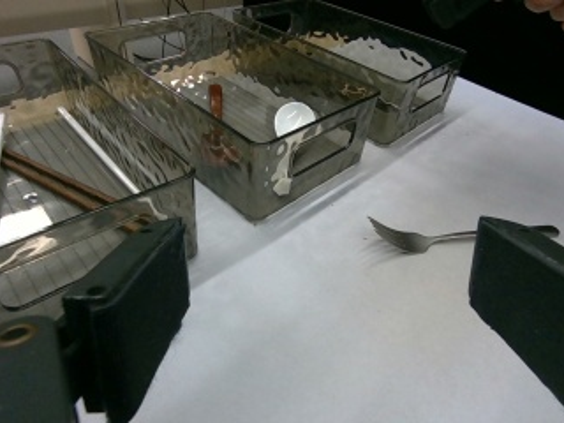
(1) Is the spot at (272, 131) or is the spot at (94, 23) the farther one from the camera?
Solution: the spot at (94, 23)
(2) Give the depth of the fork at pixel (415, 242) relative to the camera. Round it.
Solution: approx. 30 centimeters
(3) What's the depth to the spot at (422, 46)? Round it.
Solution: approx. 48 centimeters
